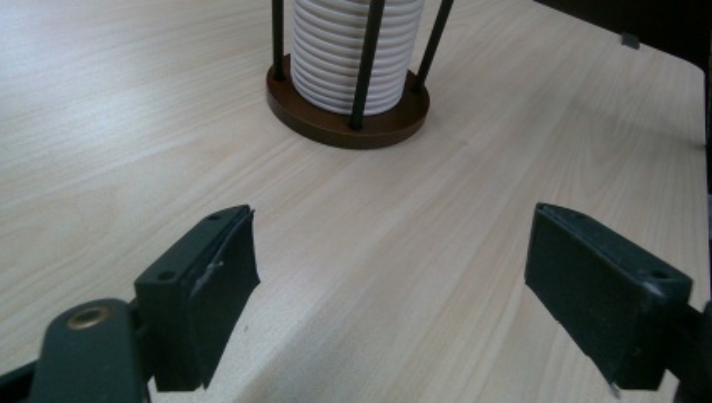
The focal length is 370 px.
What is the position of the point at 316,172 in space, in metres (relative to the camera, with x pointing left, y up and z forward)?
(0.021, 0.016, 0.196)

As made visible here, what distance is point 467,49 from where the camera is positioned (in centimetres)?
34.5

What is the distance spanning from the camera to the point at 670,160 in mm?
275

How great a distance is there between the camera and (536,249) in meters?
0.093

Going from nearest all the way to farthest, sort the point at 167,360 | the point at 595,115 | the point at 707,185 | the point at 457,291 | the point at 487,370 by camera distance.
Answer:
the point at 167,360, the point at 487,370, the point at 457,291, the point at 707,185, the point at 595,115

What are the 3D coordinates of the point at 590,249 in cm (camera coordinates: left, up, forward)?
(-4.8, -1.0, 7.4)

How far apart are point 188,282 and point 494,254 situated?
6.04 inches

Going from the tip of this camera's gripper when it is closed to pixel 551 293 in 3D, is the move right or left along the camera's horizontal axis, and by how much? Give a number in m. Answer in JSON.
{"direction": "right", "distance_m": 0.038}

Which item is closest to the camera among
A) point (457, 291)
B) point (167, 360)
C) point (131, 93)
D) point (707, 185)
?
point (167, 360)

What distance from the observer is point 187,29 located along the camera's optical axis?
0.901 ft

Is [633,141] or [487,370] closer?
[487,370]

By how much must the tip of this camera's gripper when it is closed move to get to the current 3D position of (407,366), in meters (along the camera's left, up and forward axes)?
(-0.009, -0.054, 0.022)

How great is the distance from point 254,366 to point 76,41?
24.6 centimetres

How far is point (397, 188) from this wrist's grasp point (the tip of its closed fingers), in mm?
88

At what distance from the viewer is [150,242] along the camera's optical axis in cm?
15.0

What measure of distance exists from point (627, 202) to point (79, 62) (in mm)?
352

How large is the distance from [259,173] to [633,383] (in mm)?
165

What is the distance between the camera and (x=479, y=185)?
213mm

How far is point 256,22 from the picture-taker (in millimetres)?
303

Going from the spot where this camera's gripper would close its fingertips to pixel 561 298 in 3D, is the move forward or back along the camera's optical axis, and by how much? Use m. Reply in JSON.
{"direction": "back", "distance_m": 0.030}

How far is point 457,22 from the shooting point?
0.391m

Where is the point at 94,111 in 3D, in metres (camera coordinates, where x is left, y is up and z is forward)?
(0.142, 0.049, 0.196)

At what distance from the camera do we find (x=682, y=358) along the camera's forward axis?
6.1 centimetres

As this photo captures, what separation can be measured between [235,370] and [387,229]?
3.54 inches

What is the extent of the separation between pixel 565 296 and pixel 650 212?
198mm

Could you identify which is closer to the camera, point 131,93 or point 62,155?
point 62,155

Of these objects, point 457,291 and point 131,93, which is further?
point 131,93
